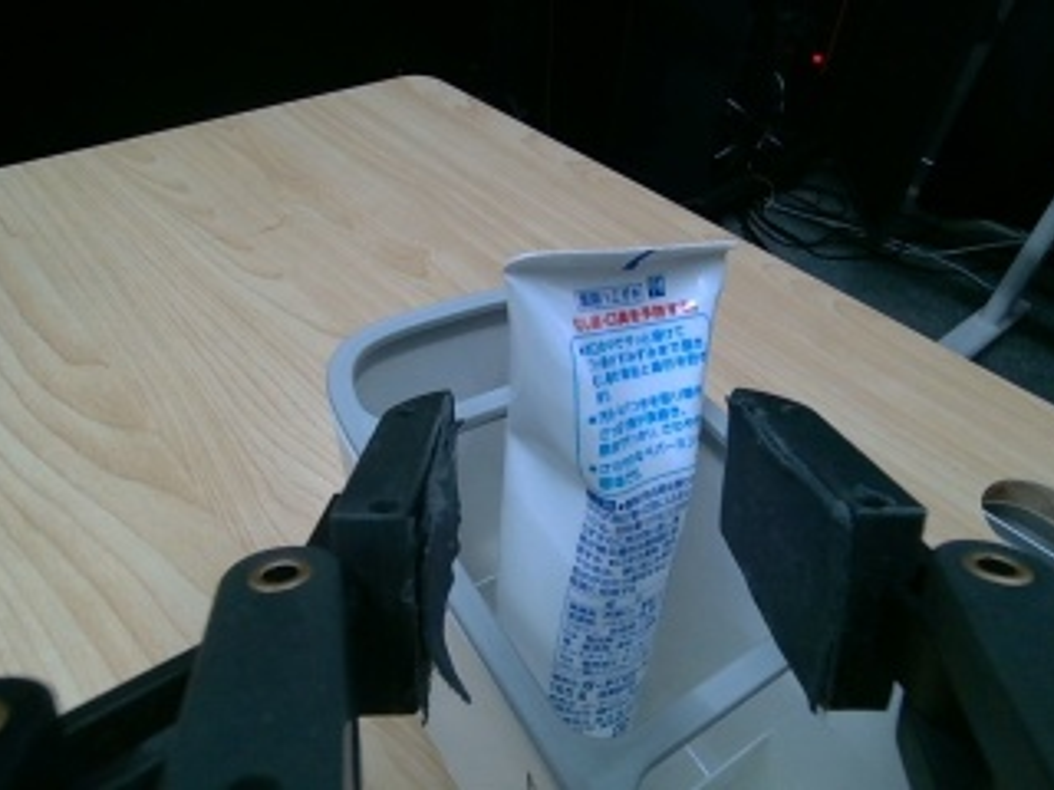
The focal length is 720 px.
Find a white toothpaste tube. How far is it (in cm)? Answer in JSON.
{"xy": [614, 307], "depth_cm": 13.7}
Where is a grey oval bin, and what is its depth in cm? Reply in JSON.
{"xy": [716, 712], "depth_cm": 11.4}
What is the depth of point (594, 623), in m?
0.151
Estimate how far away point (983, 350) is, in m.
1.527
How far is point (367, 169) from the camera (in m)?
0.477
